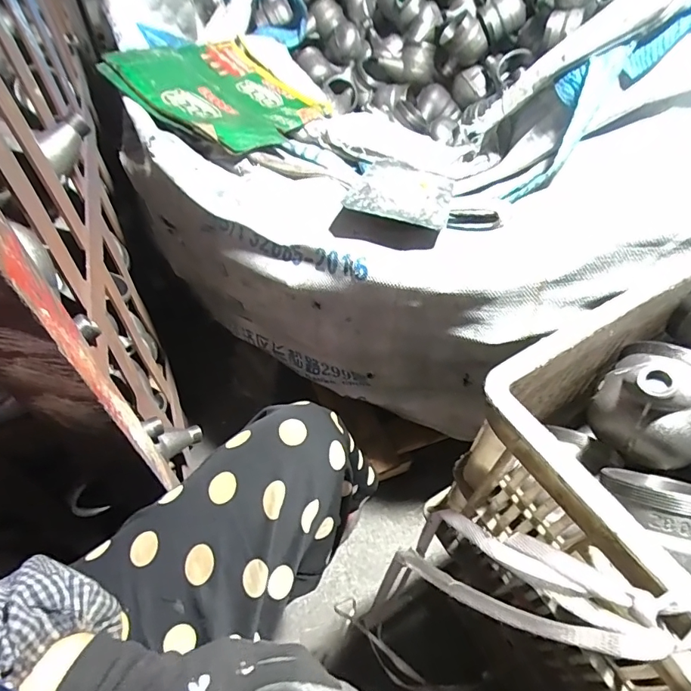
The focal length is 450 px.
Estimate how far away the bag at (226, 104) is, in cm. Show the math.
Edges: (97, 65), (326, 112)
Real span ~ 37.6 cm
Span in the image = sqrt((326 - 97)**2 + (112 - 65)**2) = 234 px
Distance = focal length * real span / span in the image = 450 * 37.6 / 234 = 72.3 cm
